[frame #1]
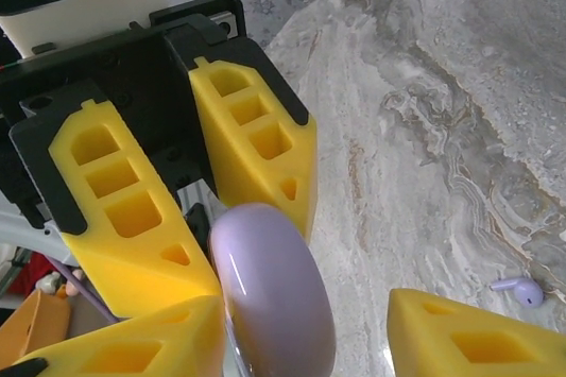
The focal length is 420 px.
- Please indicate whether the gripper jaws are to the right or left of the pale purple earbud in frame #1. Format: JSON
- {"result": "left"}
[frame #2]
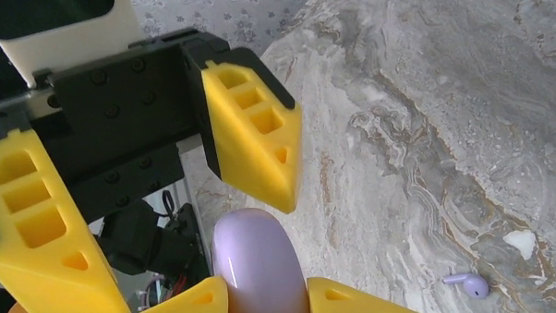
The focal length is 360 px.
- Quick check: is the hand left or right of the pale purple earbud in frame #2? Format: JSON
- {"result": "left"}
